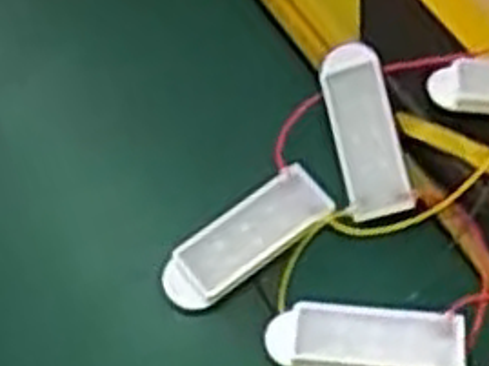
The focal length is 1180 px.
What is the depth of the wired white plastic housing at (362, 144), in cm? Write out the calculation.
Edge pixels: (339, 45), (385, 219)
Physical span ≈ 5.8 cm
Span in the image = sqrt((385 - 339)^2 + (219 - 45)^2) = 180 px
Distance = focal length * physical span / span in the image = 1180 * 5.8 / 180 = 38.0 cm
